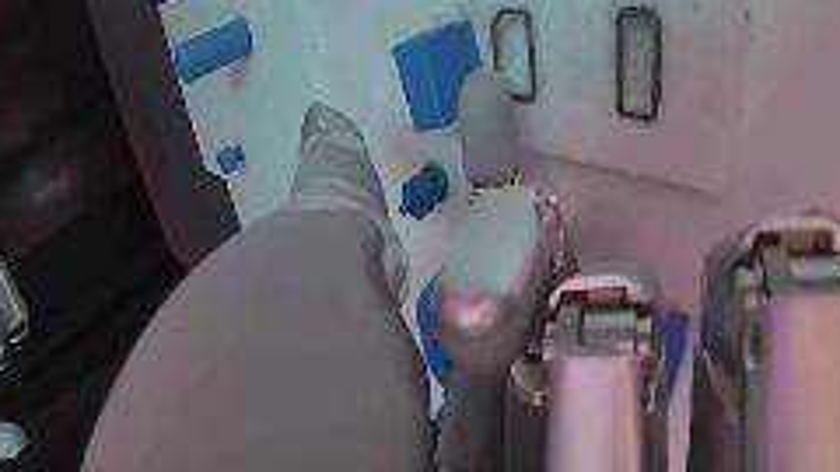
Moving a pointer rightward across the image, is the small blue block at 432,64 reached after the long blue cylinder at 229,43? Answer in JSON. Answer: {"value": "yes"}
If this photo were flipped vertically, which side of the small blue block at 432,64 would the long blue cylinder at 229,43 appear on, right or left? Answer in JSON. Answer: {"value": "left"}
Rebuilding this photo as paper cutout layers, should the long blue cylinder at 229,43 be placed in front of the small blue block at 432,64? Answer in JSON. Answer: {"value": "no"}
